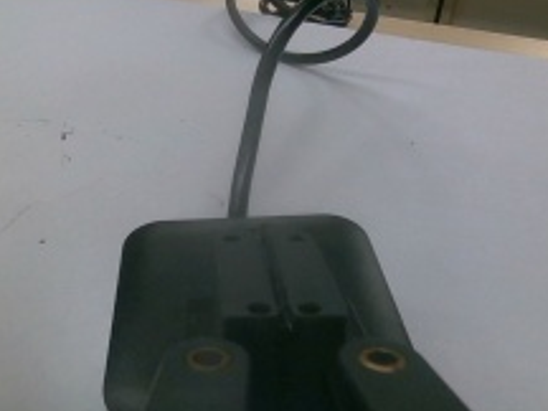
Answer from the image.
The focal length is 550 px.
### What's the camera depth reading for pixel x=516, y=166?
27.3 centimeters.

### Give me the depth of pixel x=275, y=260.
9.8 centimeters.

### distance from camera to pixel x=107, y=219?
22.7 centimeters.

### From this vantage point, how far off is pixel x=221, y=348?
7.2 centimeters.

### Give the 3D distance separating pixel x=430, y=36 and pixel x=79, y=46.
27.0 centimeters.

